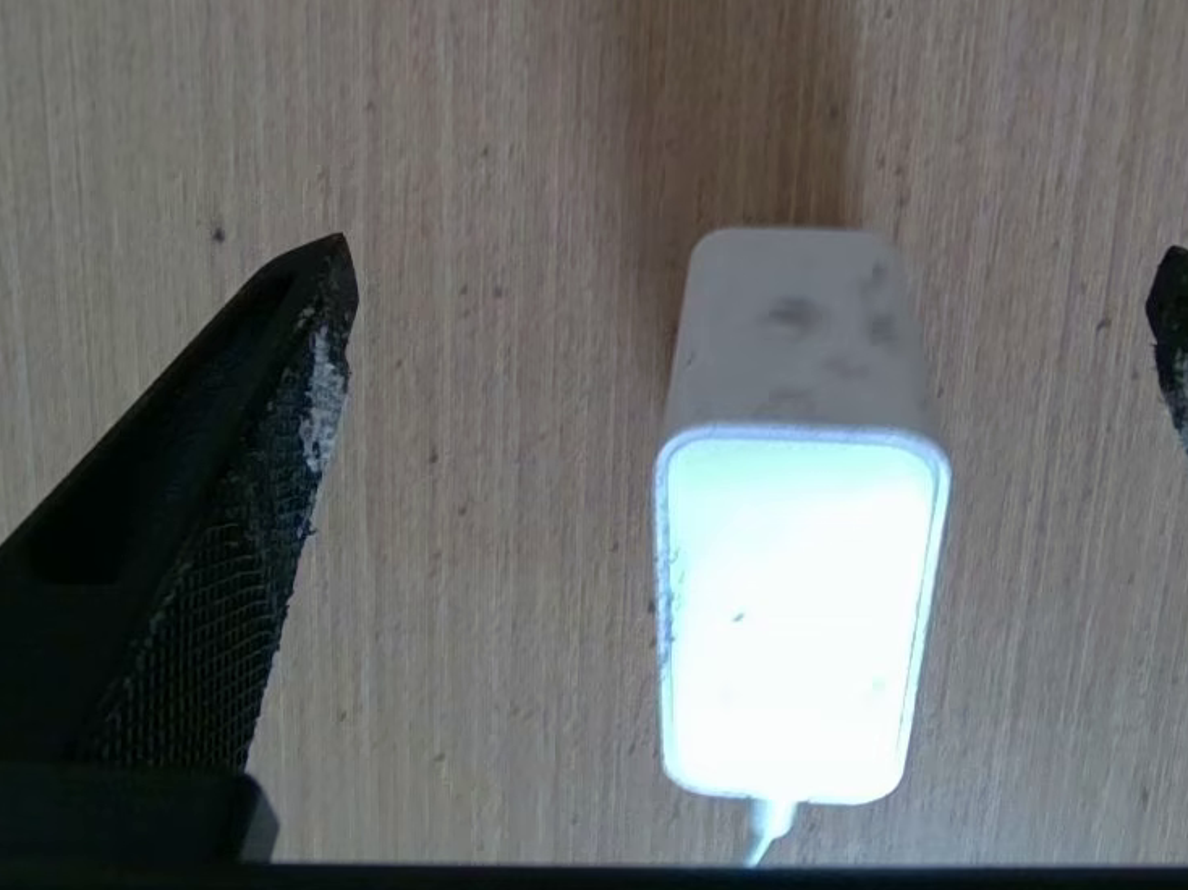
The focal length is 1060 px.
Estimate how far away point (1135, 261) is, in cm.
15.2
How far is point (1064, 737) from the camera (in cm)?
17.0
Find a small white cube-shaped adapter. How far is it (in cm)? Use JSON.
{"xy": [805, 474], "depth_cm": 9.5}
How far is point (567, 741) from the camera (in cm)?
17.5
